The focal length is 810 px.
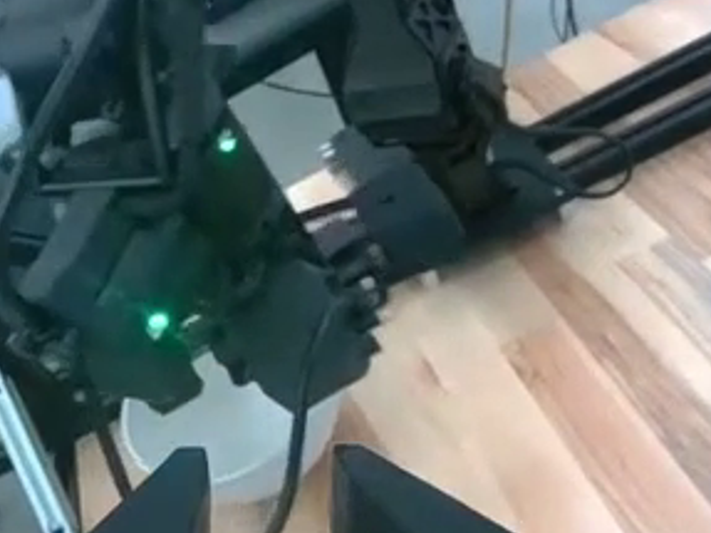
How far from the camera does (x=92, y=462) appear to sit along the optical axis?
599 mm

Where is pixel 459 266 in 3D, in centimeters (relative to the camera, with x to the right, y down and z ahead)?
(7.3, 0.1, 62.2)

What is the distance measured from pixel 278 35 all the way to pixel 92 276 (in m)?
0.638

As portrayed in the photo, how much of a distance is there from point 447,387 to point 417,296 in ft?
0.298

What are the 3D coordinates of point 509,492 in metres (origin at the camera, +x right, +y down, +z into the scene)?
(0.086, 0.130, 0.479)

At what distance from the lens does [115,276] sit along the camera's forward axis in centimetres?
29.7

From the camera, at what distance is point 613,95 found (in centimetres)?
67.6

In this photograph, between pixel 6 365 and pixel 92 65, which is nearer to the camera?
pixel 92 65

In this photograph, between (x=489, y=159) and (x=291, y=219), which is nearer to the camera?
(x=291, y=219)

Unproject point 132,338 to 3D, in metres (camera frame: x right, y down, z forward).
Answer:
(-0.086, 0.028, 0.303)

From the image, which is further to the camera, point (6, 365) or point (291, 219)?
point (6, 365)

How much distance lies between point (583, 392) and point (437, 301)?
130 mm

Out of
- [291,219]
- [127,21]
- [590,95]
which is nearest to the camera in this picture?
[127,21]

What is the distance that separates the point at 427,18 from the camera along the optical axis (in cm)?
52.1

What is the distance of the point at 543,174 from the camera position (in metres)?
0.617

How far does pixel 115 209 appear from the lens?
300mm

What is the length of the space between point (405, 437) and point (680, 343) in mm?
169

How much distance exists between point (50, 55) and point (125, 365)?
121 mm

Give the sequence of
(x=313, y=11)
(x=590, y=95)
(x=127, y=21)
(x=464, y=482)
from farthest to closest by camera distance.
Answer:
(x=313, y=11), (x=590, y=95), (x=464, y=482), (x=127, y=21)

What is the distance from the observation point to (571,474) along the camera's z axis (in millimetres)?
476

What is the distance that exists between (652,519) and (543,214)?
0.781 feet

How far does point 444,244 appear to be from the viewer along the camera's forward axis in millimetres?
610

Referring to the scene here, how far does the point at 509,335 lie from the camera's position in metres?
0.562
